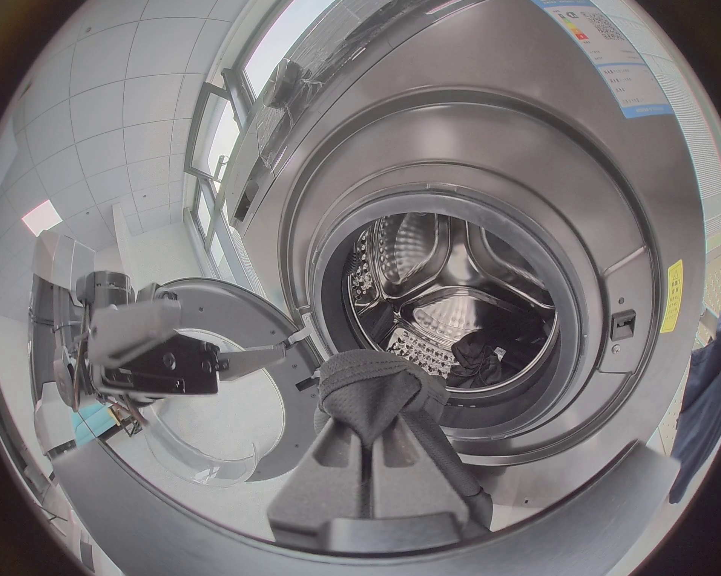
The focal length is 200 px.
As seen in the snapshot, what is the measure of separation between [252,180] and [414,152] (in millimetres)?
233

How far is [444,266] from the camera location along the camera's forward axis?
0.417 metres

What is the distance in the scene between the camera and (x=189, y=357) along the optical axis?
12.6cm

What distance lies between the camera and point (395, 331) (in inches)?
21.82

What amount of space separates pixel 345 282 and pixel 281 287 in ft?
0.374

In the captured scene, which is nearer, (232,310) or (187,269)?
(232,310)

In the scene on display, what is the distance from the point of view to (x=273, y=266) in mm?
313

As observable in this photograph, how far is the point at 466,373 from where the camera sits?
0.327 meters

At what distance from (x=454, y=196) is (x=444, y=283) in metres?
0.350

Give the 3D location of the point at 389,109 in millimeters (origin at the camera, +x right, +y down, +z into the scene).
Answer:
(22, -135, 115)

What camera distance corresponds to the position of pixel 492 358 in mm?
286

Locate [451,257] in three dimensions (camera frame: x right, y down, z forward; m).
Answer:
(0.198, -0.067, 0.401)

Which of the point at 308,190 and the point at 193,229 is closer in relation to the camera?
the point at 308,190

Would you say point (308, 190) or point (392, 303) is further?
point (392, 303)

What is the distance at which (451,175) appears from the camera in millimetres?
119

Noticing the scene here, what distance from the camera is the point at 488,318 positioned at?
0.413m

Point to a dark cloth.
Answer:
[369, 384]

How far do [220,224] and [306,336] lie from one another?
9.063ft
